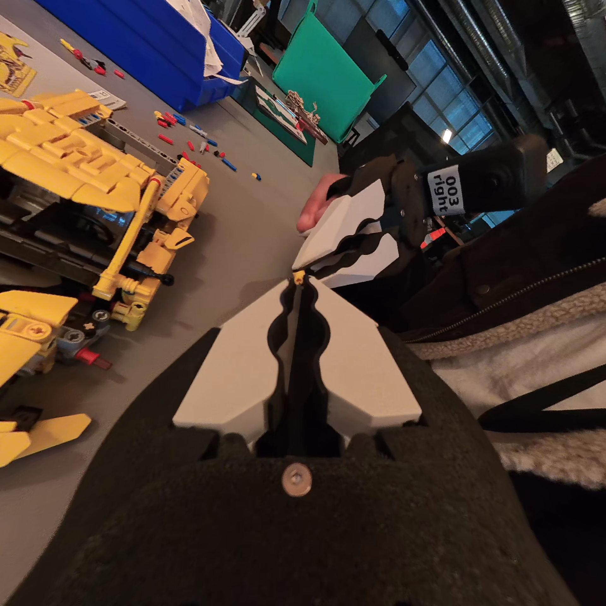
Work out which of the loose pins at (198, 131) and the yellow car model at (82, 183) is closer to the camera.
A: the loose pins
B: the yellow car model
B
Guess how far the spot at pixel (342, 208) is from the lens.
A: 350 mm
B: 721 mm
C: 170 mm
C
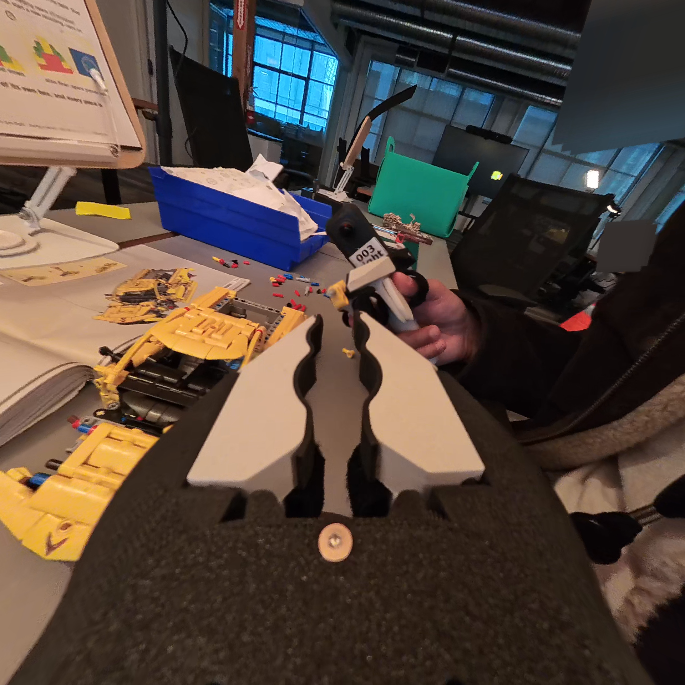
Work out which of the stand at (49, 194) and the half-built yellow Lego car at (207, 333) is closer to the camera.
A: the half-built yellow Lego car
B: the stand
A
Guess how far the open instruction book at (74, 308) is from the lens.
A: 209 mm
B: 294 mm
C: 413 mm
B
